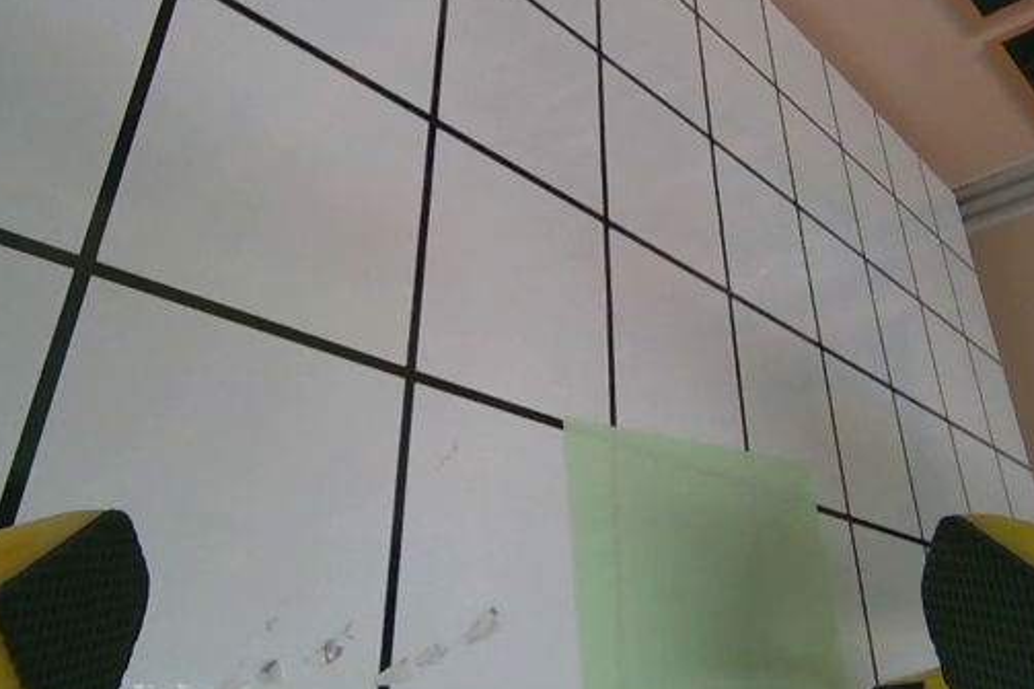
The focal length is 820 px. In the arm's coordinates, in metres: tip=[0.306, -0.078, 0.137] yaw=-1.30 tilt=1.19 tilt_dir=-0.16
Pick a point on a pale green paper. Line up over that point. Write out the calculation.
Pale green paper: at (706, 593)
Going straight down, the gripper lands at: (97, 631)
Offset right in the image ~ 0.231 m
Offset up in the image ~ 0.031 m
Image right, in the arm's axes = (cos(yaw), sin(yaw)) = (cos(-1.30), sin(-1.30)) = (0.267, -0.964)
Image up, in the arm's axes = (-sin(yaw), cos(yaw)) = (0.964, 0.267)
Move = offset right * image right + offset up * image up = 0.231 * (0.267, -0.964) + 0.031 * (0.964, 0.267) = (0.092, -0.214) m
New position = tip + move = (0.306, -0.078) + (0.092, -0.214) = (0.398, -0.292) m
Length of the move = sqrt(0.092**2 + (-0.214)**2) = 0.233 m
Lined up before moving (within 0.02 m)? 0.233 >= 0.02, so no
